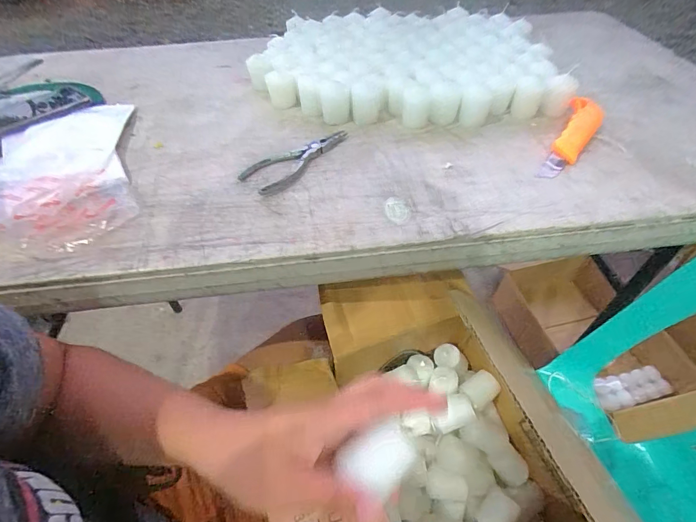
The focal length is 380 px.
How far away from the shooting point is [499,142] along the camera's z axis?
1.555 feet

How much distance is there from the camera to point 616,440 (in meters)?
0.557

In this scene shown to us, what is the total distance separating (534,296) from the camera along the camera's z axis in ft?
3.910

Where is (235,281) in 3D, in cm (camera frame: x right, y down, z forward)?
(-10.9, 2.0, 36.6)

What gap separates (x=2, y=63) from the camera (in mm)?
649

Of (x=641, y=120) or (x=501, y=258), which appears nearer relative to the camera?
(x=501, y=258)

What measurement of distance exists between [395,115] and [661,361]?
1.012 meters

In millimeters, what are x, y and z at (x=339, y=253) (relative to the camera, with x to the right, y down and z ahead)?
(-8, -7, 362)

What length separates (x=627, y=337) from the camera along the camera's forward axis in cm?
52.3

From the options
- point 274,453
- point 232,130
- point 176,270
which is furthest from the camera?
point 232,130

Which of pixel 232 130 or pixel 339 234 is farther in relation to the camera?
pixel 232 130

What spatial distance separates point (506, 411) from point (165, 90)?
0.689 metres

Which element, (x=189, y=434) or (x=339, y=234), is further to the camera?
(x=339, y=234)

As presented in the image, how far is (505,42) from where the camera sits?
596mm

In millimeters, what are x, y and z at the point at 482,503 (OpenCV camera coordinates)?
(158, 284, 441)

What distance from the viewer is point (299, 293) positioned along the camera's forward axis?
1.145 metres

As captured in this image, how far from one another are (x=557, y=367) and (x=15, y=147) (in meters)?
0.808

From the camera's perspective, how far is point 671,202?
0.393 metres

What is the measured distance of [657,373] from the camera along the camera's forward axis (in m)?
0.974

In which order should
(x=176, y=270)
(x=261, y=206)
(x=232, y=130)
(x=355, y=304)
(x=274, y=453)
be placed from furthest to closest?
(x=232, y=130) > (x=355, y=304) > (x=261, y=206) > (x=176, y=270) > (x=274, y=453)

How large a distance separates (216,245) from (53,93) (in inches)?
17.40

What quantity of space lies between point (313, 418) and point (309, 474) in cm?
3.0

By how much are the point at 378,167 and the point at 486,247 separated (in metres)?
0.153
